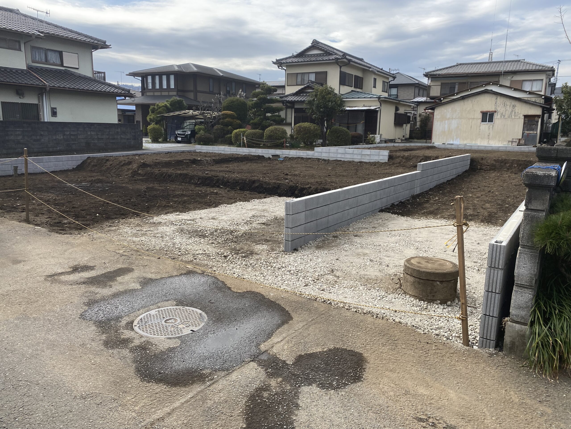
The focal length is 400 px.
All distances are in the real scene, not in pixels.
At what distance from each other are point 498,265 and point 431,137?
33390mm

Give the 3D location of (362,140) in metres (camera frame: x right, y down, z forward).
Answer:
(5.33, -5.14, 28.09)

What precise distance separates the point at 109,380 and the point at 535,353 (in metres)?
3.54

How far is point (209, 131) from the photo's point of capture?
29.7 m

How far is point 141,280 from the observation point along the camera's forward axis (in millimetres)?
5391

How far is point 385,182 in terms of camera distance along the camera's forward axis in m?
9.52

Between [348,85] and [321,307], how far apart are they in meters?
30.2

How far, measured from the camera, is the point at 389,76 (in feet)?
124

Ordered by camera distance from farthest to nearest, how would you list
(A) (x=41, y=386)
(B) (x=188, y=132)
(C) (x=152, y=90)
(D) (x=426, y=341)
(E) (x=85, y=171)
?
(C) (x=152, y=90)
(B) (x=188, y=132)
(E) (x=85, y=171)
(D) (x=426, y=341)
(A) (x=41, y=386)

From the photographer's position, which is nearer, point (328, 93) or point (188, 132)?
point (328, 93)

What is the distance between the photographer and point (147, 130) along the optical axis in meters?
33.1

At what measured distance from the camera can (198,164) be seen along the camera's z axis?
17438mm

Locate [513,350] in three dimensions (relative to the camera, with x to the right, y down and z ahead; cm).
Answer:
(206, 123, 364)

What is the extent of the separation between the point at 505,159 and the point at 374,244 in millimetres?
11908

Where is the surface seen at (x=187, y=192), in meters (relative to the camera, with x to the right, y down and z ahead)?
(-2.86, -0.65, 11.80)

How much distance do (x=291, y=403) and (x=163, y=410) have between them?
0.93 metres

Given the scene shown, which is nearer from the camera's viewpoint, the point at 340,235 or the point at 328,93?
the point at 340,235

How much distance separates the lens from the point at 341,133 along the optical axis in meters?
24.7

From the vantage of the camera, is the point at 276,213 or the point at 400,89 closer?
the point at 276,213

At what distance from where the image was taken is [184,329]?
4160mm

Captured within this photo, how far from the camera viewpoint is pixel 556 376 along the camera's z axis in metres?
3.35

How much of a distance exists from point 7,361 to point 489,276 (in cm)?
429

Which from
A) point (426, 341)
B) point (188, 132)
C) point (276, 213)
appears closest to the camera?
point (426, 341)
